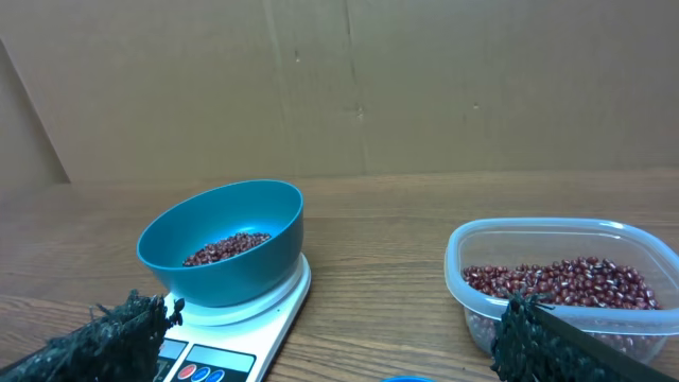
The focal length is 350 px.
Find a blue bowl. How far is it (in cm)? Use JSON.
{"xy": [256, 206], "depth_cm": 43.0}
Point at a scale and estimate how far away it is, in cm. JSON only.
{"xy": [220, 349], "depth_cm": 30.3}
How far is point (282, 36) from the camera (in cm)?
59.5
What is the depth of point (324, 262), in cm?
42.9
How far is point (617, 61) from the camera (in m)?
0.472
